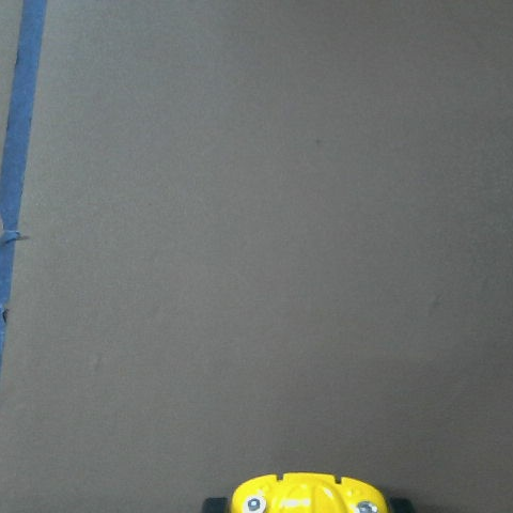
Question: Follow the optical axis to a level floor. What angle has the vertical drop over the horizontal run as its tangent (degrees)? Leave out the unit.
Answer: 78

